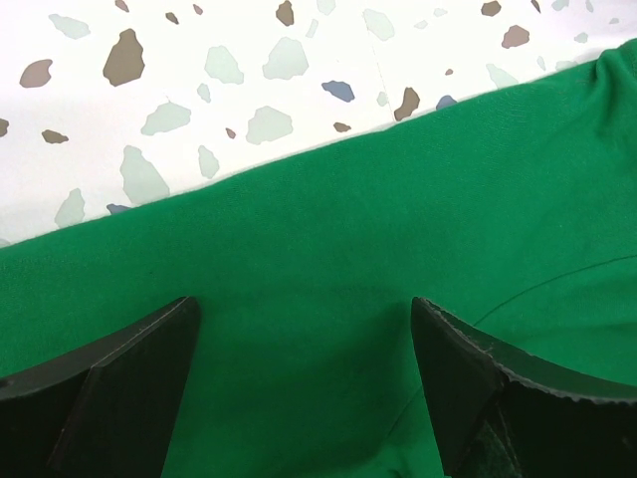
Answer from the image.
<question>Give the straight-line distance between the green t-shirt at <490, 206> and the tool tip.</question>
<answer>10.1 centimetres.</answer>
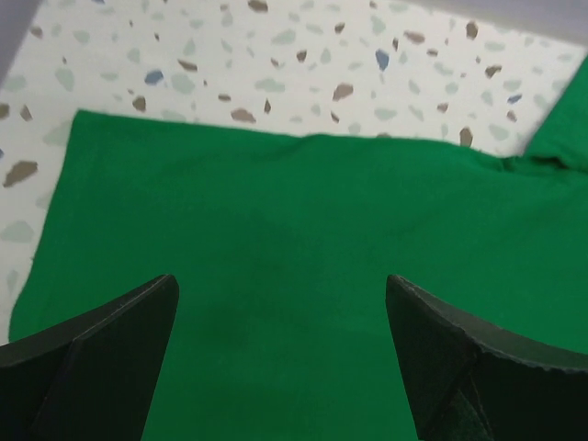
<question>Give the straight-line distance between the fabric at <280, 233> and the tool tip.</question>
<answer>12.2 centimetres.</answer>
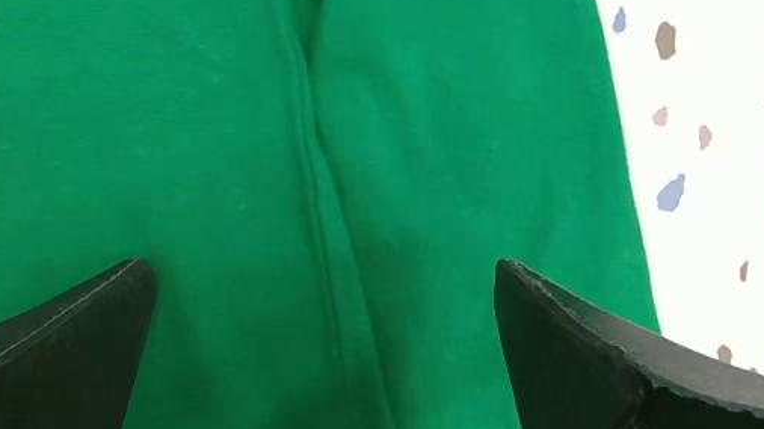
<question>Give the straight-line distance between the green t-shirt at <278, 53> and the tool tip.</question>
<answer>6.4 centimetres.</answer>
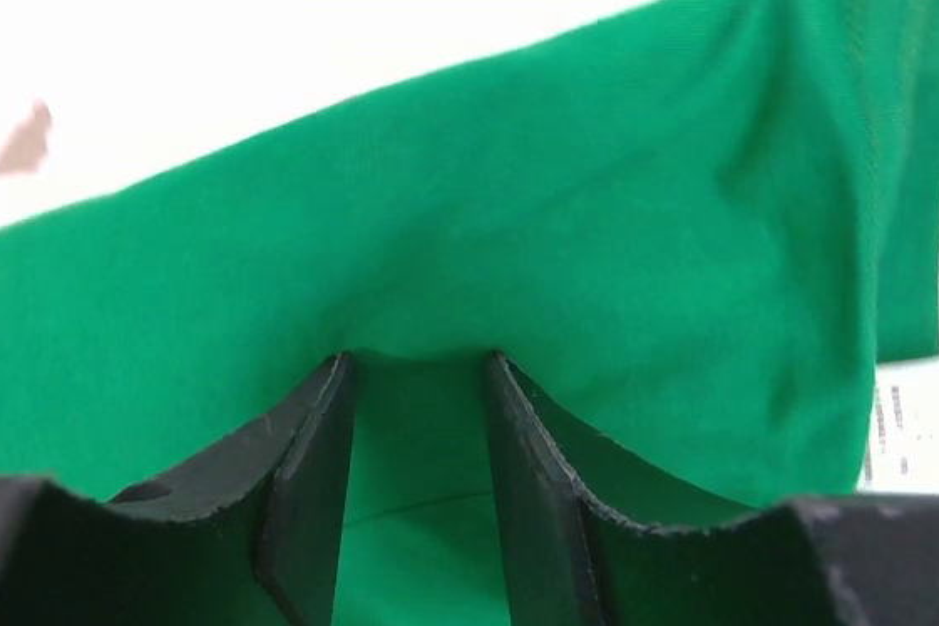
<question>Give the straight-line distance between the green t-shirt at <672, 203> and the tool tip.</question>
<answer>6.5 centimetres.</answer>
